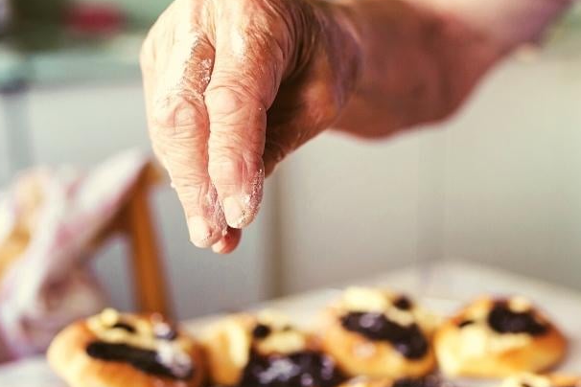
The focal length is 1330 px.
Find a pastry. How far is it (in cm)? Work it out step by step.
Location: (126, 360)
Endpoints: (47, 354), (204, 368)
Apparent span = √((204 - 47)² + (368 - 354)²) = 158 px
True span ≈ 8.0 cm
Distance = focal length × true span / apparent span = 1330 × 8.0 / 158 = 67.3 cm
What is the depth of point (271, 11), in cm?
53.9
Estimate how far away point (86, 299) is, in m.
0.947
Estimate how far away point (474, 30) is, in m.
0.780
